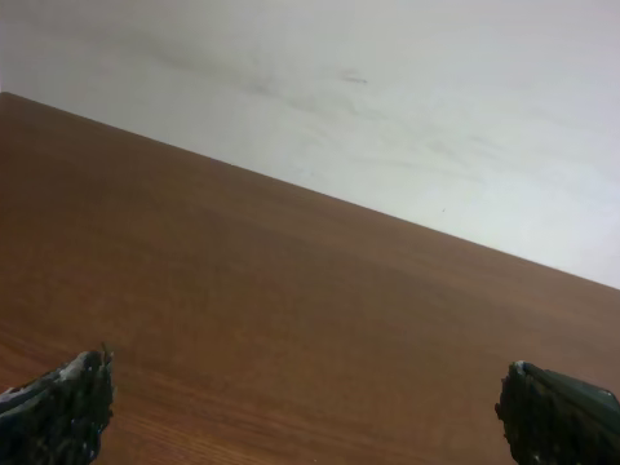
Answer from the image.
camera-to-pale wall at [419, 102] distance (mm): 553
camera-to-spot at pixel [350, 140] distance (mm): 590
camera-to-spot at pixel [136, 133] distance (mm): 638
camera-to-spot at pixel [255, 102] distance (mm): 588
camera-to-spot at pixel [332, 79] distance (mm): 558
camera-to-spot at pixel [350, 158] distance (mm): 602
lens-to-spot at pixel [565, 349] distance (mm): 449
